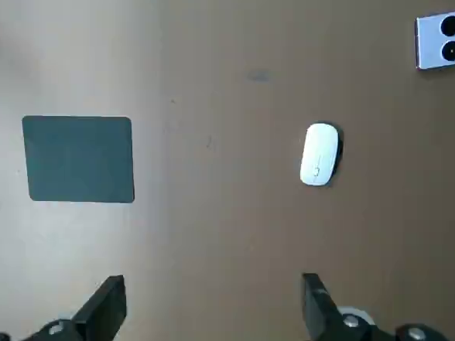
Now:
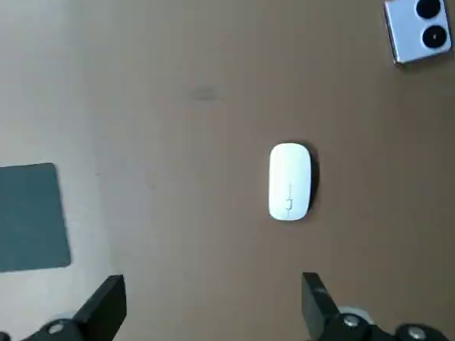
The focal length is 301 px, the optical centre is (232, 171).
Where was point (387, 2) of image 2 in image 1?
[418, 18]
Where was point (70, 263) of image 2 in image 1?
[132, 200]
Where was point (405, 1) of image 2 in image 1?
[434, 18]
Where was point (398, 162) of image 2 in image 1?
[406, 149]
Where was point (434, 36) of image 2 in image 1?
[451, 51]
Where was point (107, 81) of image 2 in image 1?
[181, 55]
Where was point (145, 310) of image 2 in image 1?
[189, 245]
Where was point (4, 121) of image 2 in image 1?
[92, 79]
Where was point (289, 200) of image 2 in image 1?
[317, 169]
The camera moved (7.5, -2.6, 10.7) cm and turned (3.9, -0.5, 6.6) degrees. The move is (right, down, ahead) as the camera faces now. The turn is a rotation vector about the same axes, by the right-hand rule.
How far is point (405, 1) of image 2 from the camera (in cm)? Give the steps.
Same point in image 1: (434, 18)
Lens distortion: small
With the camera's turn undone = (434, 18) rotated by (-3.9, 0.5, -6.6) degrees = (414, 21)
Shift in y = 21 − 1 = 20 px
Pixels from centre = 21 − 171 = -150 px
Depth = (focal length × move down − pixels from centre × move ahead) / shift = (301 × (-2.6) − (-150) × 10.7) / 20 = (-782.6 − (-1605)) / 20 = 822.4 / 20 = 41.1 cm
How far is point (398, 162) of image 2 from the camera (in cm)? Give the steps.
Same point in image 1: (406, 149)
Lens distortion: small
With the camera's turn undone = (406, 149) rotated by (-3.9, 0.5, -6.6) degrees = (406, 149)
Shift in y = 149 − 162 = -13 px
Pixels from centre = 149 − 171 = -22 px
Depth = (focal length × move down − pixels from centre × move ahead) / shift = (301 × (-2.6) − (-22) × 10.7) / (-13) = (-782.6 − (-235.4)) / (-13) = -547.2 / (-13) = 42.1 cm
